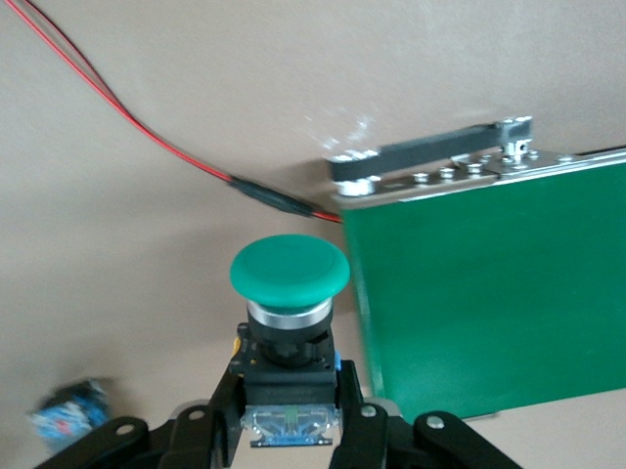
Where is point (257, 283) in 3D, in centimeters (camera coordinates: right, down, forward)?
(-1.8, 1.4, 11.9)

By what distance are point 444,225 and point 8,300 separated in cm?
30.0

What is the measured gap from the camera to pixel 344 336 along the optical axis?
0.30 meters

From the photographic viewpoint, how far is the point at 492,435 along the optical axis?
34.1 cm

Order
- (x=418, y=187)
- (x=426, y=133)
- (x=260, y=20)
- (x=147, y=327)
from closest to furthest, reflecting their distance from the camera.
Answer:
(x=418, y=187) → (x=260, y=20) → (x=426, y=133) → (x=147, y=327)

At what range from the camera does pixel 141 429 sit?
0.11 m

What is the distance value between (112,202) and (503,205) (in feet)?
0.79

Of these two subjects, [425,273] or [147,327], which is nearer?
[425,273]

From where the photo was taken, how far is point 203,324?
0.28 m

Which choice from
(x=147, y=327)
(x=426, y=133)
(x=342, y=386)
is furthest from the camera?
(x=147, y=327)

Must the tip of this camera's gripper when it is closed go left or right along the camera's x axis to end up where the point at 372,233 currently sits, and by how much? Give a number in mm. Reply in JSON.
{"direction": "right", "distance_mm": 40}

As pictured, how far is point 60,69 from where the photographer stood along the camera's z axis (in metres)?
0.22

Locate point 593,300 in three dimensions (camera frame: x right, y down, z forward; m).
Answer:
(0.161, 0.036, 0.218)

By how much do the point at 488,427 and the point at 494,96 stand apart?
282 mm

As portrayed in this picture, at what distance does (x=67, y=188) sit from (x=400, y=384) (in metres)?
0.25

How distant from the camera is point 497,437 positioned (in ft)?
1.12

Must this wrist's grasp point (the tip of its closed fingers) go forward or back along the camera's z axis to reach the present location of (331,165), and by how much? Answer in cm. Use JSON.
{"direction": "forward", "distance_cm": 2.5}

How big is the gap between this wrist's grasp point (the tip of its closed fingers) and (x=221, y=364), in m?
0.15

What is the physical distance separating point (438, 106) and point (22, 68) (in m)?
0.25

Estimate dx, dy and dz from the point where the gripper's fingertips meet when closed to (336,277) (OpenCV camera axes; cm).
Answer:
(1.7, -5.0, -4.1)

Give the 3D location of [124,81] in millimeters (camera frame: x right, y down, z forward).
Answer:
(-116, -95, 228)

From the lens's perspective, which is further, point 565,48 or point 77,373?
point 77,373

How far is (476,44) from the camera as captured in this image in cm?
23.4

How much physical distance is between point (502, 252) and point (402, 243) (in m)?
0.06

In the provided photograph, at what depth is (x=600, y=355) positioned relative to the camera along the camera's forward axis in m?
0.23

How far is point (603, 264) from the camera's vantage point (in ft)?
0.69

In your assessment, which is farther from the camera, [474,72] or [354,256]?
[474,72]
